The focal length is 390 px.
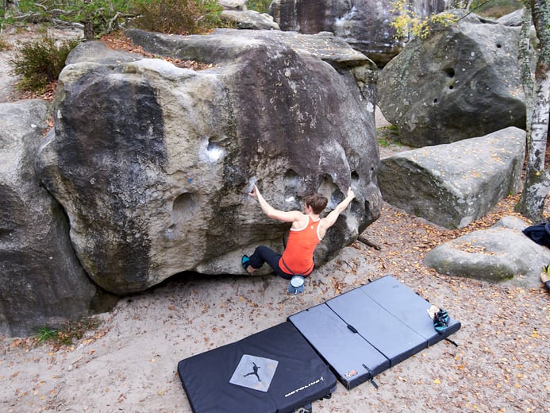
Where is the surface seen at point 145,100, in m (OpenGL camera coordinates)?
(-1.41, 1.15, -4.15)

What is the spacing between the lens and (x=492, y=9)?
28668 millimetres

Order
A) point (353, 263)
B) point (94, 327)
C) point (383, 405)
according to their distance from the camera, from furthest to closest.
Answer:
1. point (353, 263)
2. point (94, 327)
3. point (383, 405)

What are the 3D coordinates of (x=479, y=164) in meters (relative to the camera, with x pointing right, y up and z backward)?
(4.23, 0.87, -8.10)

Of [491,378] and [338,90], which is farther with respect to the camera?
[338,90]

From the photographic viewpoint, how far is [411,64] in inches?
443

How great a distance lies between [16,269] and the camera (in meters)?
4.51

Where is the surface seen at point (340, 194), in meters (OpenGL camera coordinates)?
(0.94, 0.18, -5.59)

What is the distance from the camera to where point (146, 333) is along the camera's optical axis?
16.5 feet

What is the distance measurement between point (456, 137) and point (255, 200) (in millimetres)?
7913

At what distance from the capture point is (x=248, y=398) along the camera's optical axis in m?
4.09

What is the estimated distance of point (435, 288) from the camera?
19.6 feet

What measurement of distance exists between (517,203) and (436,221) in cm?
186

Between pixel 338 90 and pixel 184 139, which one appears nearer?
pixel 184 139

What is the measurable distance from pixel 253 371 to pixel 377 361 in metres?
1.43

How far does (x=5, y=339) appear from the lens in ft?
15.6

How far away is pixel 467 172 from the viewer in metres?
7.84

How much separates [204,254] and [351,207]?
2.33m

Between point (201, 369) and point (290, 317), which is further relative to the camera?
point (290, 317)

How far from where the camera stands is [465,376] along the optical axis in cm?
452

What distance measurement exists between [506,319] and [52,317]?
19.4 feet

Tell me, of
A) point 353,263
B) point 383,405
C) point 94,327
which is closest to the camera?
point 383,405

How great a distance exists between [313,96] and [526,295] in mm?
4209
